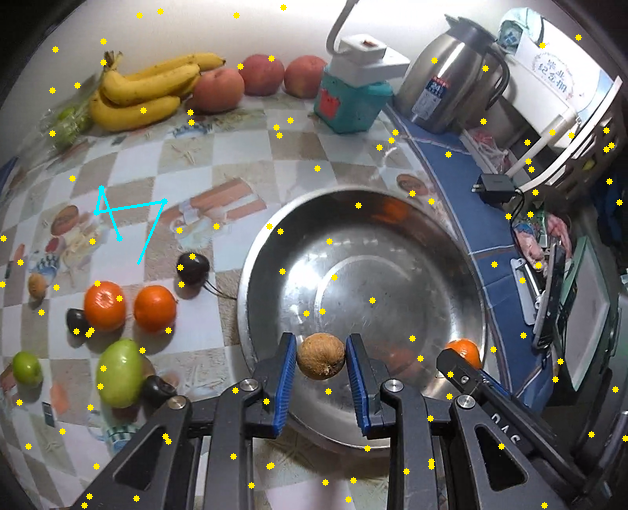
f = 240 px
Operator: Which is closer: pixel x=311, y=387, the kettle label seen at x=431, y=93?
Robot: The closer one is pixel x=311, y=387.
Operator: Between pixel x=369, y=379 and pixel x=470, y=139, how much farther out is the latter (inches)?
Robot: Approximately 13.8in.
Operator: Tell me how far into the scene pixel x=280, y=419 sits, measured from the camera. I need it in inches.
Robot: Estimated at 2.7in.
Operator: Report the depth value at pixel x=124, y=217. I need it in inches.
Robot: Roughly 6.9in from the viewpoint.
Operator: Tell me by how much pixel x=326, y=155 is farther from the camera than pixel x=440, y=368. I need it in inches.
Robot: Something like 4.6in.
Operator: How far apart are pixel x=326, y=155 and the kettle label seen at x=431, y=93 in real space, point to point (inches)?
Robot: Just about 10.7in.
